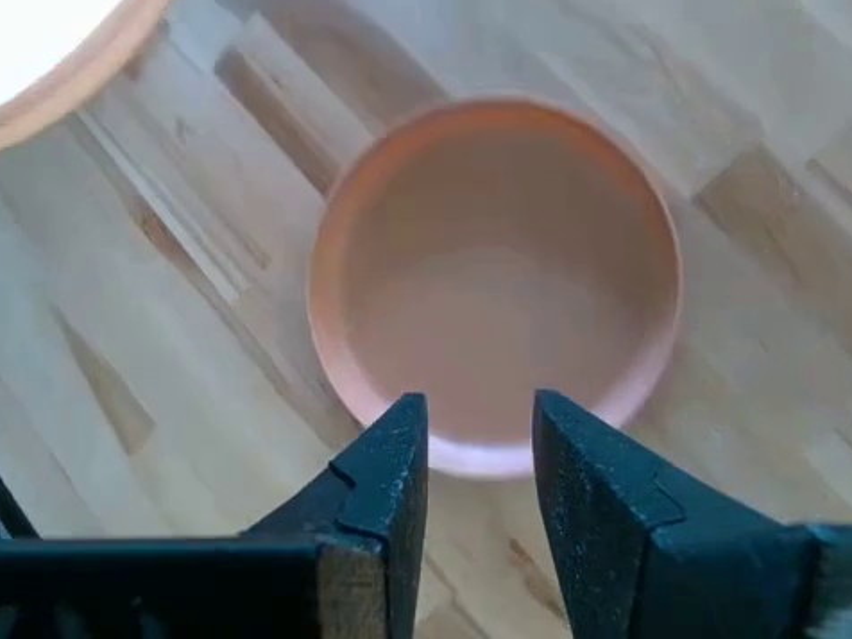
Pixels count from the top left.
Where does the tan-pink plate at x=496, y=281 sit laterally compared with the fingertips? Answer in a sentence. It's 2.6 centimeters right.
How far does the arm still need to advance before the fingertips are even with the tan-pink plate at x=496, y=281? Tell me briefly. Something like 19.3 centimeters.
